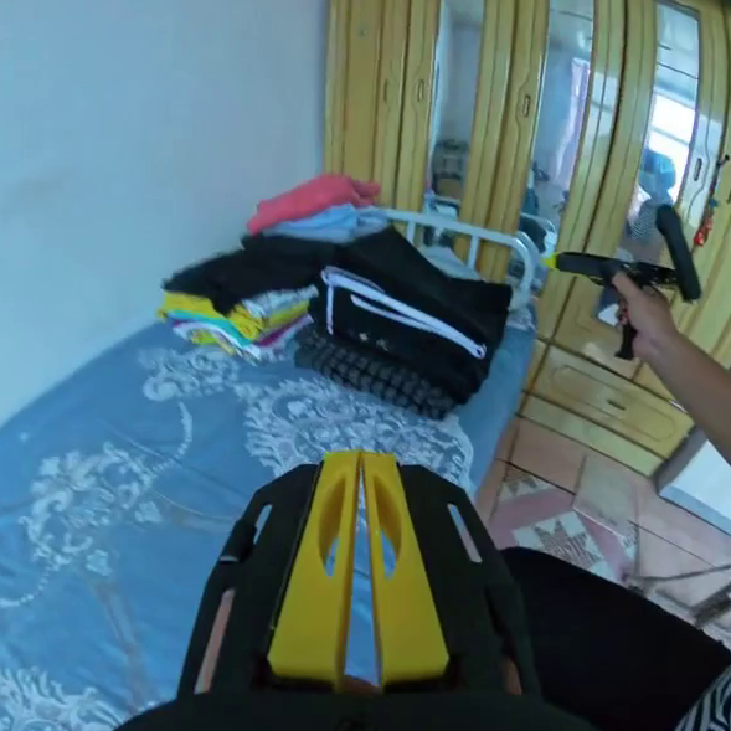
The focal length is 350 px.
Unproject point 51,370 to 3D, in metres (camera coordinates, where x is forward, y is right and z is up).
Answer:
(0.835, -0.971, 0.061)

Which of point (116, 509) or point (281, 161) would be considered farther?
point (281, 161)

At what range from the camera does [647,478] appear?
1464 mm

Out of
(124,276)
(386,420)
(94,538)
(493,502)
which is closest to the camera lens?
(94,538)

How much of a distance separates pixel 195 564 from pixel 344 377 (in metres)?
0.513

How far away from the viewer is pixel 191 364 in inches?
35.16

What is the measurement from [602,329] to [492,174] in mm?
792

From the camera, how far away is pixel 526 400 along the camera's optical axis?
5.596 feet

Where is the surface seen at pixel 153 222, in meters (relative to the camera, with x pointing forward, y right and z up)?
(1.006, -0.674, 0.513)

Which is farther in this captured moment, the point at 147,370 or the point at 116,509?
the point at 147,370

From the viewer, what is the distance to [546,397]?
166.0cm

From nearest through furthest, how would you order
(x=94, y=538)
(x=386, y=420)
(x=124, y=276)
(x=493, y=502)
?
(x=94, y=538)
(x=386, y=420)
(x=124, y=276)
(x=493, y=502)

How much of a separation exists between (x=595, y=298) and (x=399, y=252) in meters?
1.008

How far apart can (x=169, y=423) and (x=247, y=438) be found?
0.208m

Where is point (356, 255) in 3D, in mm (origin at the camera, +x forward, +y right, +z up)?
(741, -17, 236)

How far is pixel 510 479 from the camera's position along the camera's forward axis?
4.587 feet

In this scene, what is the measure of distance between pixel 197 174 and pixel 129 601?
126.4cm

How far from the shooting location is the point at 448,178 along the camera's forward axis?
1.400 m

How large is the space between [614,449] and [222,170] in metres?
2.186

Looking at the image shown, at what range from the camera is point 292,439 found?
679 mm

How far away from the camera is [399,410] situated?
2.566 feet

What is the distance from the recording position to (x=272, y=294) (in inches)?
35.61

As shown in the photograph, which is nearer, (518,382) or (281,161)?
(518,382)
